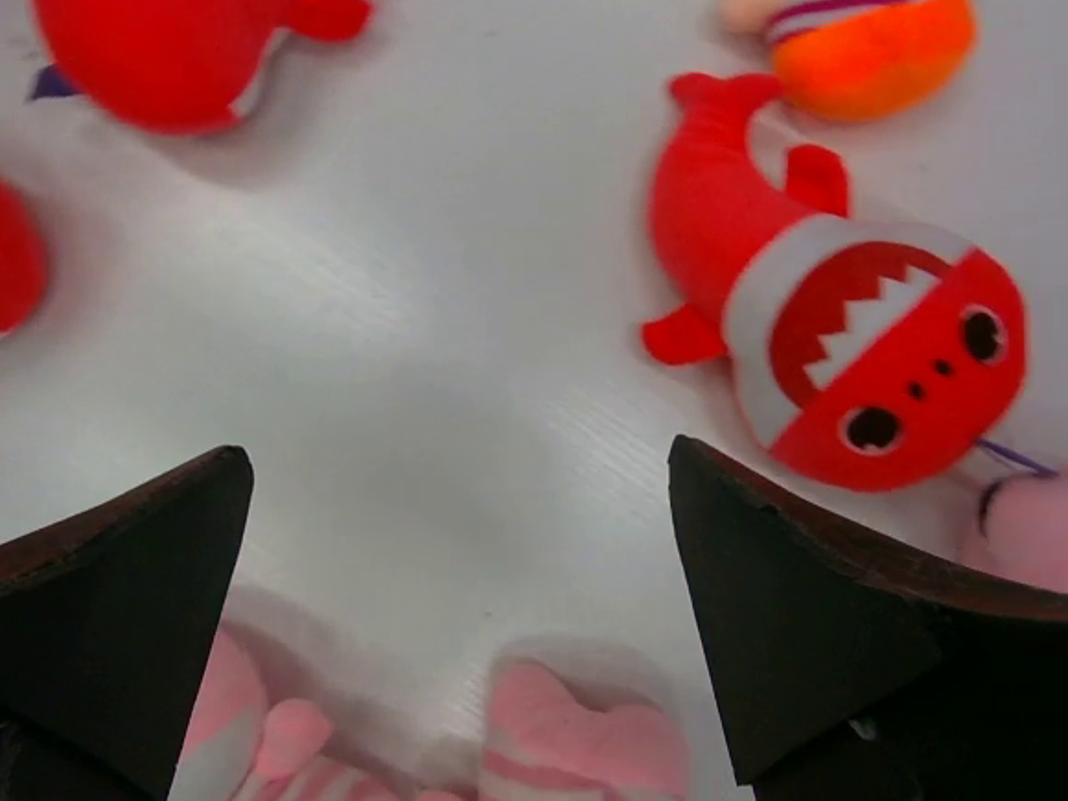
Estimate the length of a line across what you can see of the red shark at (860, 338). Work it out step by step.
Physical size ~ 18.5 cm
Edges: (658, 170), (978, 436)
Size in the image = sqrt((978 - 658)**2 + (436 - 170)**2) = 416 px
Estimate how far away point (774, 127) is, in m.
0.39
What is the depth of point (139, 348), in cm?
39.0
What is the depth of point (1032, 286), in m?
0.38
